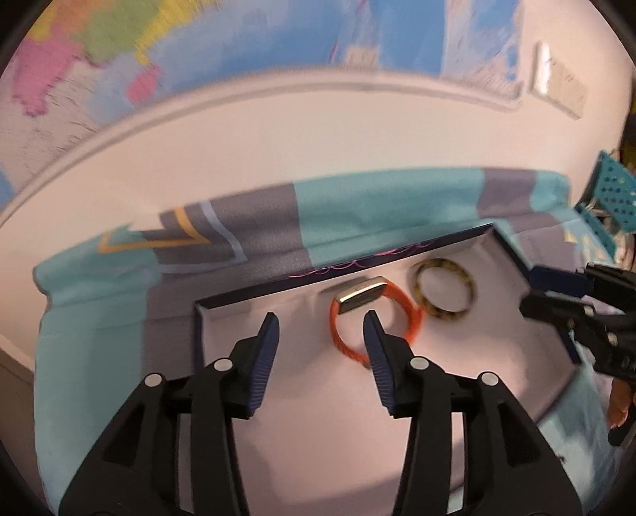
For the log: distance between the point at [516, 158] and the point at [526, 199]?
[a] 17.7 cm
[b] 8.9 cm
b
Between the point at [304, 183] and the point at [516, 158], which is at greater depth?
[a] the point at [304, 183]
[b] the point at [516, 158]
b
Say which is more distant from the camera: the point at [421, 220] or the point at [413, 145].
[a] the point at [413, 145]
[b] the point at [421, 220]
b
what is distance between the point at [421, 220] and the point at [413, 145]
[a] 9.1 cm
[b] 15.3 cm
a
